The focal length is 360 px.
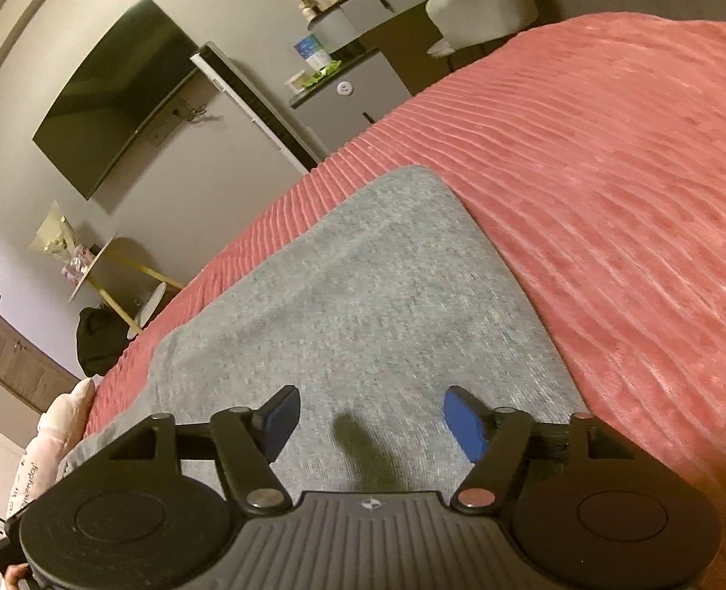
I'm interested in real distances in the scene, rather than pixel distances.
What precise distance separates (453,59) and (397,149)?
1.284 m

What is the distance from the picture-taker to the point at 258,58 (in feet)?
4.809

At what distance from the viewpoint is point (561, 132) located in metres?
0.234

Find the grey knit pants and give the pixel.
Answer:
[357,291]

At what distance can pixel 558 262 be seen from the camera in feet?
0.553

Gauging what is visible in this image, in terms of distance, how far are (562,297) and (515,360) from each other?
4.2 cm

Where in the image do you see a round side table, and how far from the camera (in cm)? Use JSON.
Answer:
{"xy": [103, 267], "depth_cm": 190.6}

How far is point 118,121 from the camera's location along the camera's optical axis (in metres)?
1.463

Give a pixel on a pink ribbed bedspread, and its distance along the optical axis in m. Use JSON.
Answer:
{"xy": [607, 176], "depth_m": 0.178}

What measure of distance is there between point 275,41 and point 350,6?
1.636 ft

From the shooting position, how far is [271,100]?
159.1cm

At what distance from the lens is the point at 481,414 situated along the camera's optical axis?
0.097m

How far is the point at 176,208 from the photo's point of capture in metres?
1.871

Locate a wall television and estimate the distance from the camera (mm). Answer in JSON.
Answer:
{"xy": [118, 94], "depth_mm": 1375}

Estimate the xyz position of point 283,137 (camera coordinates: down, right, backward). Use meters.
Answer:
(-0.737, -0.374, -1.559)

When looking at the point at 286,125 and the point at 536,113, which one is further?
the point at 286,125

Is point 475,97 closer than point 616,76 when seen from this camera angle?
No

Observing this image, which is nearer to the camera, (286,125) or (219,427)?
(219,427)

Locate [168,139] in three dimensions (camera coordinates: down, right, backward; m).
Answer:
(-0.867, -1.072, -1.661)

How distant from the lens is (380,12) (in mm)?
1140

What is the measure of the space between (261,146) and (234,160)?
16.6cm
